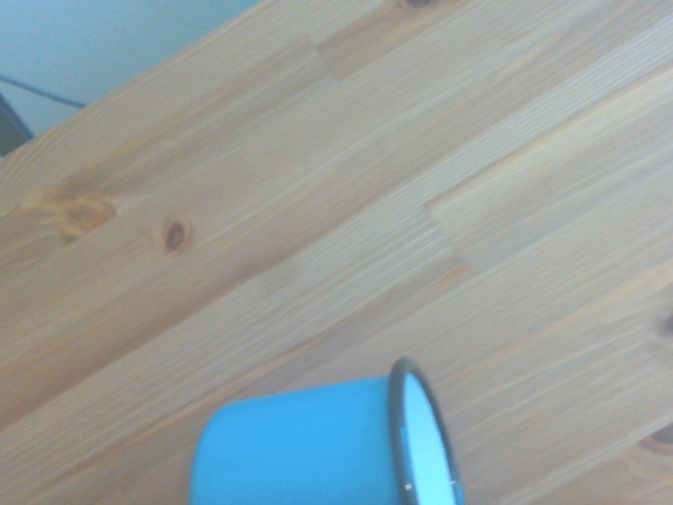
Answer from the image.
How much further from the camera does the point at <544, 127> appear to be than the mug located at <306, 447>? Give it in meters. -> about 0.104 meters
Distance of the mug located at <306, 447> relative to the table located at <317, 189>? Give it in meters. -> about 0.159 meters
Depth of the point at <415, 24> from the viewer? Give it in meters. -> about 0.356 meters
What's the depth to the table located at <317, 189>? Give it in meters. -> about 0.334 meters
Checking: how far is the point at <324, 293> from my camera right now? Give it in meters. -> about 0.311 meters
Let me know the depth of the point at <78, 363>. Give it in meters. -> about 0.333 meters
